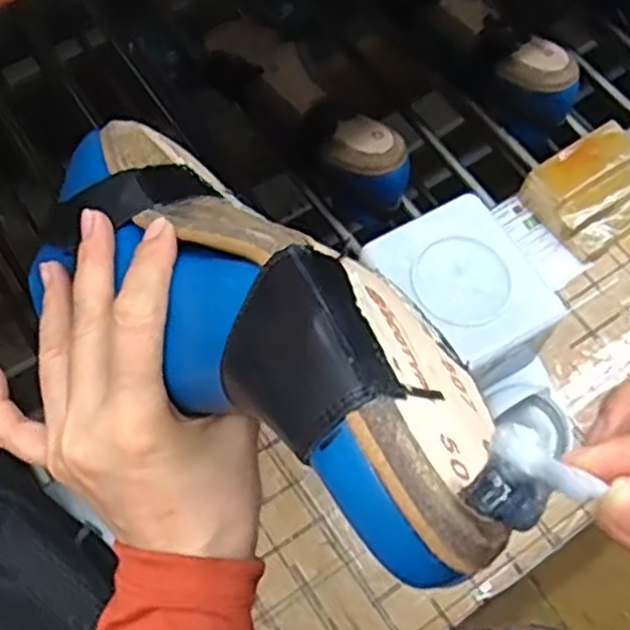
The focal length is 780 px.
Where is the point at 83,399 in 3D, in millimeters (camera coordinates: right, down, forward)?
(-82, 30, 275)

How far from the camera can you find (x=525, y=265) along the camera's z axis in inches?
20.29

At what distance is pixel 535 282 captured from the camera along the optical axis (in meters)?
0.510

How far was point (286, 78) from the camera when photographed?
0.694m

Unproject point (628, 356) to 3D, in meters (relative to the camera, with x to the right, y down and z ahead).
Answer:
(0.241, 0.032, 0.605)

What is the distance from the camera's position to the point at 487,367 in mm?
493

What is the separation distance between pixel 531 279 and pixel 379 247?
0.332 ft

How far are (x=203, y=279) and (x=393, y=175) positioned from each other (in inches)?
17.09

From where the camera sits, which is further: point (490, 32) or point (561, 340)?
point (490, 32)

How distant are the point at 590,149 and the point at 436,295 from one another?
0.236 meters

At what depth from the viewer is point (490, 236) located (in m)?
0.525

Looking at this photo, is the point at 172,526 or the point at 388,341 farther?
the point at 172,526

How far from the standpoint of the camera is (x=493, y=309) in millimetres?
501

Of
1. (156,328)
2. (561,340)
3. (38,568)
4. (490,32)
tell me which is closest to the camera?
(156,328)

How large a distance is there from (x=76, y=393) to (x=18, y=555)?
0.762 feet

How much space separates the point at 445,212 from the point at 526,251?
5.95 inches

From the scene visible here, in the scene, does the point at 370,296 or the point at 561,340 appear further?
the point at 561,340

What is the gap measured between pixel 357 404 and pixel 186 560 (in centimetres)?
11.8

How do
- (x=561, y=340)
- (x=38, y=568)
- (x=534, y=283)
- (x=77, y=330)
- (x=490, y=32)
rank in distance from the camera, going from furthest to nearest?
(x=490, y=32), (x=561, y=340), (x=534, y=283), (x=38, y=568), (x=77, y=330)

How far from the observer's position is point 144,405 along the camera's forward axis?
265mm

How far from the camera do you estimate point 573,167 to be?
64.1 centimetres

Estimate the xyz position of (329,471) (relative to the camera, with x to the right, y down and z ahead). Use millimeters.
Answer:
(4, 42, 210)

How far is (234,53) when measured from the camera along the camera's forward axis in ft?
2.306
